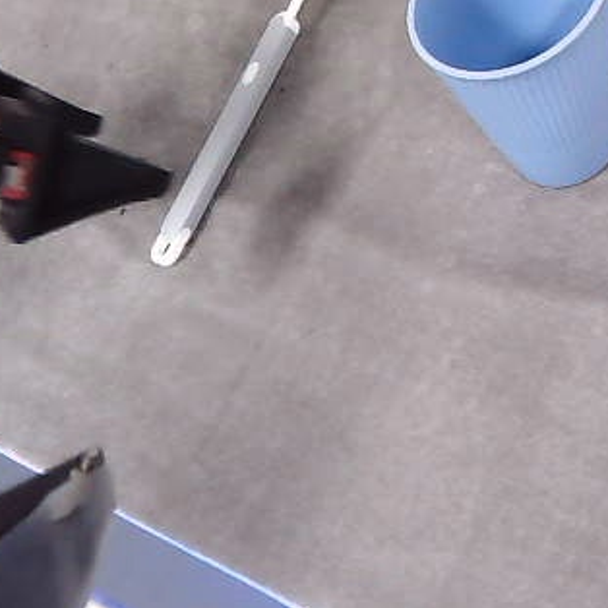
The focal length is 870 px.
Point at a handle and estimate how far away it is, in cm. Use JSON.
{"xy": [273, 47], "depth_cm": 51.7}
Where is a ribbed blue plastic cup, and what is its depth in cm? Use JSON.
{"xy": [510, 6], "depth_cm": 39.1}
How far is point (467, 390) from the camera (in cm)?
40.4
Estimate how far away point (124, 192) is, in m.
0.43
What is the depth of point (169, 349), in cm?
47.9
